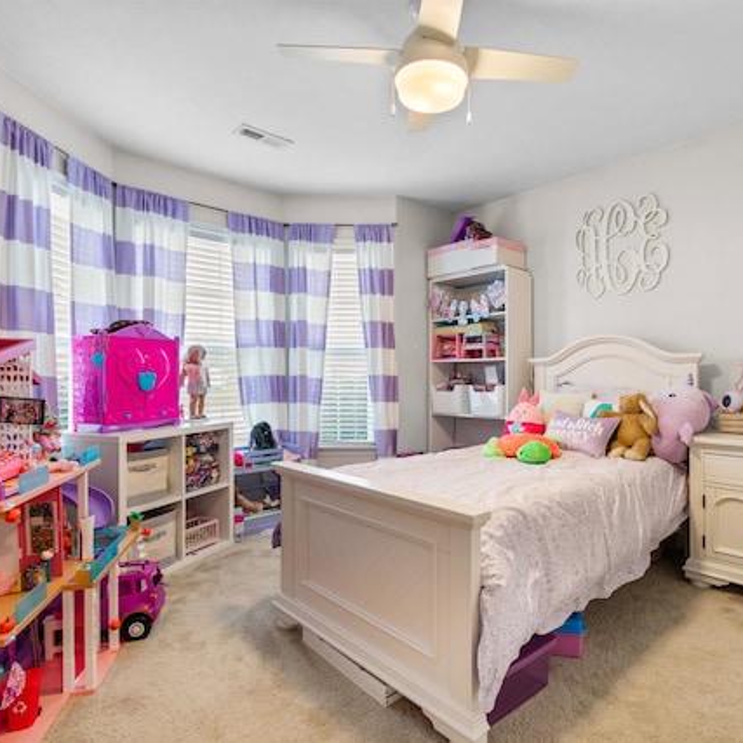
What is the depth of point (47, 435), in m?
1.784
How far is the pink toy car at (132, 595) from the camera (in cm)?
215.0
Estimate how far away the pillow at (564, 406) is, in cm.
315.7
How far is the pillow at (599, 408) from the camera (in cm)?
293.9
